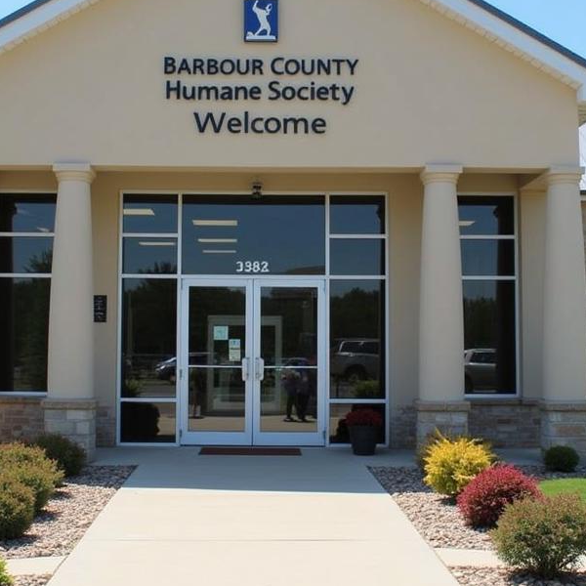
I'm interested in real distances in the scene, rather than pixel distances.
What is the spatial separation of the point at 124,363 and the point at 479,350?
5913mm

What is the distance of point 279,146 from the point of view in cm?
1540

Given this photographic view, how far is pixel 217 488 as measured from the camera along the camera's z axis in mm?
13476

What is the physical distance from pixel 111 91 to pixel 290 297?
448 cm

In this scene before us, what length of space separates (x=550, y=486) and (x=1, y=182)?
9.86 m

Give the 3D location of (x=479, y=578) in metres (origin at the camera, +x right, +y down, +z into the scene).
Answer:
(1.60, 2.46, 9.28)

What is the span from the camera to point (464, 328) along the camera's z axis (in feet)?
57.5

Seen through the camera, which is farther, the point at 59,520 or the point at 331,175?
the point at 331,175

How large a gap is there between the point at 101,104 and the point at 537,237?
750 centimetres

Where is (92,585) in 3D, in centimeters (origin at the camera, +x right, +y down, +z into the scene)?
(-169, 245, 888)

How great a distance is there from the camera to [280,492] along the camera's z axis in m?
13.3

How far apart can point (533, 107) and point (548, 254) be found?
220cm

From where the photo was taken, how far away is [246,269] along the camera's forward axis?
17251mm

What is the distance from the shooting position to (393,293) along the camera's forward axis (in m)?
17.3

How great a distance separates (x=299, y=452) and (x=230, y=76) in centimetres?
592

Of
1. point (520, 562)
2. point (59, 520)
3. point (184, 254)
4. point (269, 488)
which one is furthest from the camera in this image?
point (184, 254)

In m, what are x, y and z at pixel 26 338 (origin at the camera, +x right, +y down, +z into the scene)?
(-4.42, 0.75, 17.31)

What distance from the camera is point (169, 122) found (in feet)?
50.3

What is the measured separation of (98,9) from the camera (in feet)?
50.5

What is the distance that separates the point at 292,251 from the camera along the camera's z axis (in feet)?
57.0

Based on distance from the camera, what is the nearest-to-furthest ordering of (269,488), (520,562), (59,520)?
1. (520,562)
2. (59,520)
3. (269,488)

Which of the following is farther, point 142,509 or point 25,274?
point 25,274
